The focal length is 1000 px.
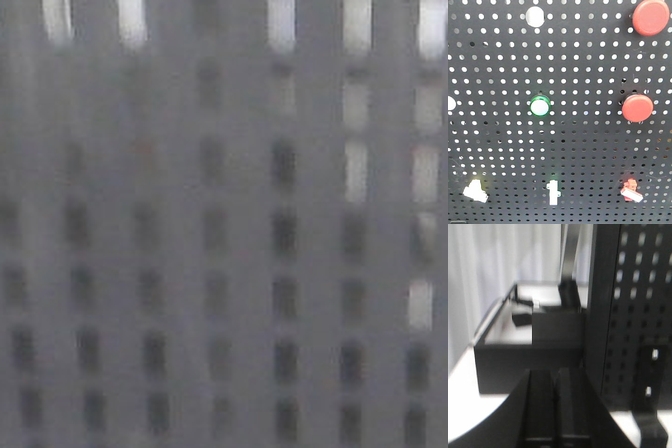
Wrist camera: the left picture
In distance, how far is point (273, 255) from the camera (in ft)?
0.759

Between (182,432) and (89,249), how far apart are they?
51 mm

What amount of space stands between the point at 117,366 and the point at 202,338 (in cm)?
2.3

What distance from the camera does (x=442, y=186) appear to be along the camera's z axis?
0.217 metres

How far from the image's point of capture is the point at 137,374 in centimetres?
24.8

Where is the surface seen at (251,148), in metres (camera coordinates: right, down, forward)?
(0.006, -0.017, 0.225)

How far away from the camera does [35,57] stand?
22.8 centimetres

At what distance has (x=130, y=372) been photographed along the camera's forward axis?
24.8 cm

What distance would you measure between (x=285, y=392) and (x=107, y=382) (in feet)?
0.144

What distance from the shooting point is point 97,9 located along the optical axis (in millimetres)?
223

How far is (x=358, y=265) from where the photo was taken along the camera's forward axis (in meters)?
0.227

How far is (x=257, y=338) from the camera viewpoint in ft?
0.781

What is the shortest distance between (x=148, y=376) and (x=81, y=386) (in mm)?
17

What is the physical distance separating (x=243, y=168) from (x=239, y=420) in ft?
0.210

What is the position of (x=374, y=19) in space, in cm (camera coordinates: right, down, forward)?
(3.1, -4.3, 20.9)

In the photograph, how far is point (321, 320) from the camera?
0.233 metres

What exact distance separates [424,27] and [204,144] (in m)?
0.055

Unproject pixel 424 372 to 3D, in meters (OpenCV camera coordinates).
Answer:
(0.047, 0.035, 0.231)
